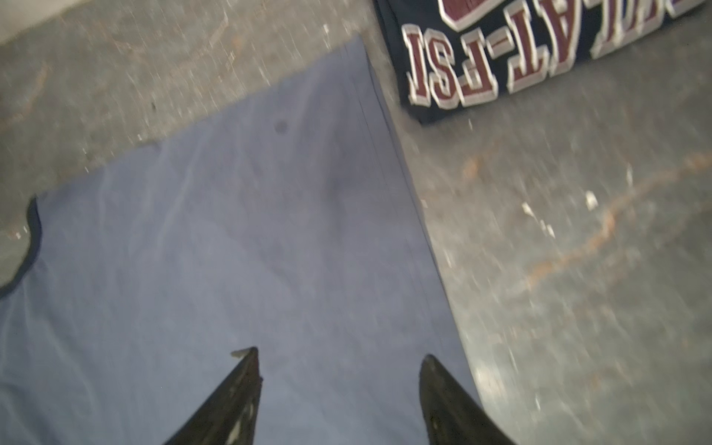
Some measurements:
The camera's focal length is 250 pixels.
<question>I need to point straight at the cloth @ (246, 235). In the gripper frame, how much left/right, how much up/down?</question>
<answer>left by 9.9 centimeters, then down by 4.4 centimeters</answer>
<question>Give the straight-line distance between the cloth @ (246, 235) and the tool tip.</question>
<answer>about 20.3 centimeters</answer>
